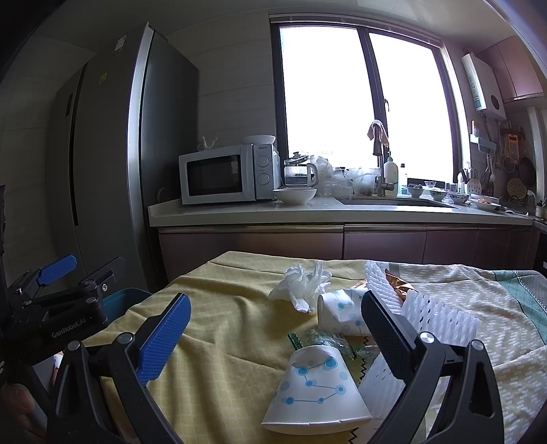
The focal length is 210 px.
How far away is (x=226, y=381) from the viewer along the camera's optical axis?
0.170m

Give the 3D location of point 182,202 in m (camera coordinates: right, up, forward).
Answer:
(-0.460, 0.105, 0.990)

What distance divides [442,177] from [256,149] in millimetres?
1408

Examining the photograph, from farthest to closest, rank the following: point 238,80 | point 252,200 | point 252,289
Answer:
point 238,80, point 252,200, point 252,289

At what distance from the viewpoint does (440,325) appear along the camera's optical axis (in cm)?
10.6

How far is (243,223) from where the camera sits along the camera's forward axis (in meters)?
0.724

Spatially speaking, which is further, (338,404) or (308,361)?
(308,361)

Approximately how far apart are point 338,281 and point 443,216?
602 mm

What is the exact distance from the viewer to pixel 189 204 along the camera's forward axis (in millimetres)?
982

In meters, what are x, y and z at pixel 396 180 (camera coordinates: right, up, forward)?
(0.732, 0.260, 1.090)

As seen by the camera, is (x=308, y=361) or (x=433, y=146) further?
(x=433, y=146)

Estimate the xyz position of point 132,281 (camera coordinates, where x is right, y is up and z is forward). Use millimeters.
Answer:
(-618, -247, 741)

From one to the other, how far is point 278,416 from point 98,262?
1.089 m

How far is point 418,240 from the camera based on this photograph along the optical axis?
64.7 centimetres

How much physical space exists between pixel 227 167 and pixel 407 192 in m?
1.066

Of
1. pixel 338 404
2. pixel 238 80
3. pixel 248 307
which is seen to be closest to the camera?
pixel 338 404

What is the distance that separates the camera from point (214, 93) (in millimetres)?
1162

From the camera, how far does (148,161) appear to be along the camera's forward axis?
76.4cm

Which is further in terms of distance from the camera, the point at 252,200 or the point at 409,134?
the point at 409,134

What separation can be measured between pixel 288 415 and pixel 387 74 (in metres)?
1.789

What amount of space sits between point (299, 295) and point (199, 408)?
0.666 ft

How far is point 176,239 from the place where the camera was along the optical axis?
0.771 meters

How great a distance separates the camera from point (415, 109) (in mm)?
1130
